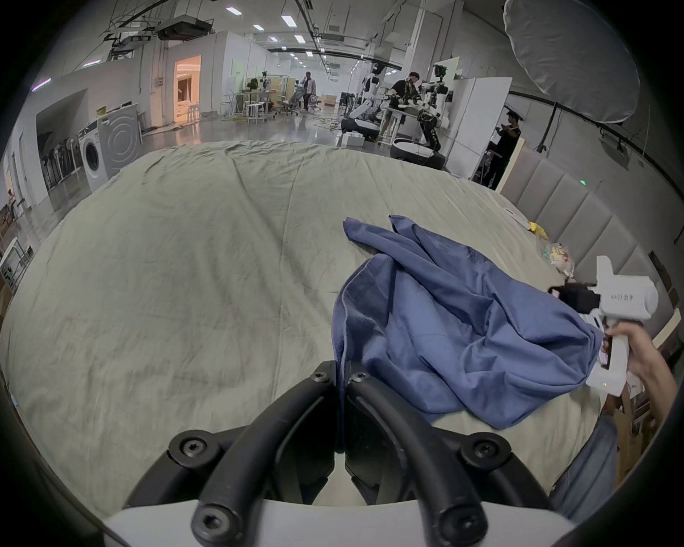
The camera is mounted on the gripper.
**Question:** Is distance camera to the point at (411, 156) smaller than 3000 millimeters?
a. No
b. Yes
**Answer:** b.

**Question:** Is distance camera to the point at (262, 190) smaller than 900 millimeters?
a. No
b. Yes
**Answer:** b.

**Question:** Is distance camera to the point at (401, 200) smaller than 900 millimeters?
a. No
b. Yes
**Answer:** b.

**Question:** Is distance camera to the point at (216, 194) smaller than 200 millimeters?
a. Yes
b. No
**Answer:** b.

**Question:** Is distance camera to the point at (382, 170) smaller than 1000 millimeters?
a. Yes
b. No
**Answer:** a.

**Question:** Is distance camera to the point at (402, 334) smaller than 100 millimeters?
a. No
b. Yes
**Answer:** a.

